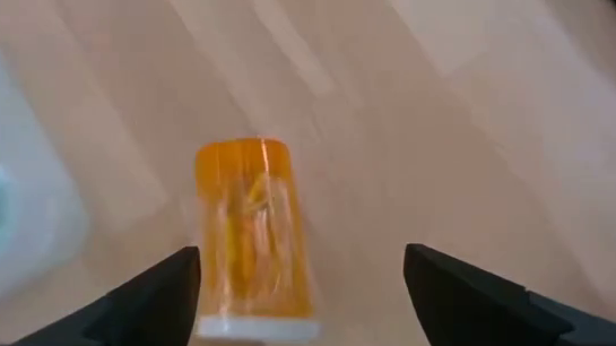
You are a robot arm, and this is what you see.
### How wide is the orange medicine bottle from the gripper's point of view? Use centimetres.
~3.7 centimeters

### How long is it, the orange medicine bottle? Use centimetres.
~7.0 centimeters

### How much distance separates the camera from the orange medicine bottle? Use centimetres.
~12.7 centimeters

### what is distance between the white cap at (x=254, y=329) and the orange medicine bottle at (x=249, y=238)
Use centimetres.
~3.0 centimeters

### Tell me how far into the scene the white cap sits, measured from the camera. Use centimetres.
~12.0 centimeters

